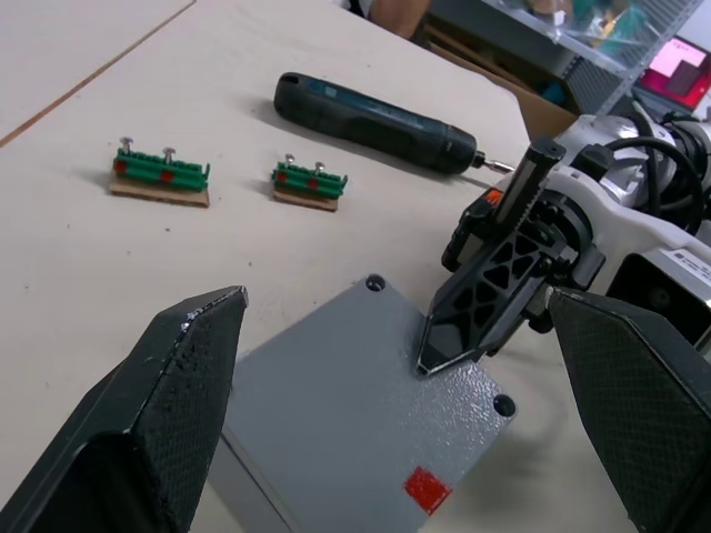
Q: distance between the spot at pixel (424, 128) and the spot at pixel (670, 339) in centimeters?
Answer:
30.3cm
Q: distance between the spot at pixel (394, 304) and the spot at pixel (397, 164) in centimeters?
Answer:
20.3cm
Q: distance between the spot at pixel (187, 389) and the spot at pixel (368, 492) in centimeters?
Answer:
8.1cm
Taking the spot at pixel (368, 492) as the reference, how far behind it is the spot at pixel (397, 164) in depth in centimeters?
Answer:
22.5cm
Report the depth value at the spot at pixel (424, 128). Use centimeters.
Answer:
34.7cm
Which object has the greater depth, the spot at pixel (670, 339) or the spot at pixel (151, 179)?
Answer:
The spot at pixel (151, 179)
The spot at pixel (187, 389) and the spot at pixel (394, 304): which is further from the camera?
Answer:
The spot at pixel (394, 304)
